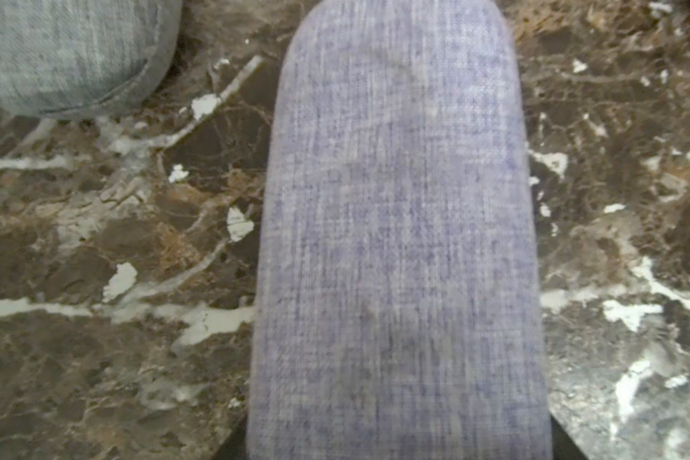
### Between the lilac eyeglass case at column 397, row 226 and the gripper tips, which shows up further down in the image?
the gripper tips

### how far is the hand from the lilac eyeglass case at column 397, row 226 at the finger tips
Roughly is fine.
53 millimetres

